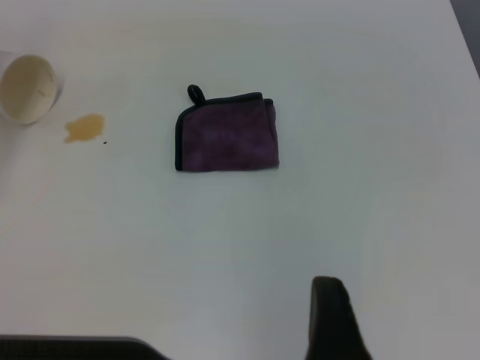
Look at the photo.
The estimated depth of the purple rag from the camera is 57.5 cm.
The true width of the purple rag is 12.8 cm.
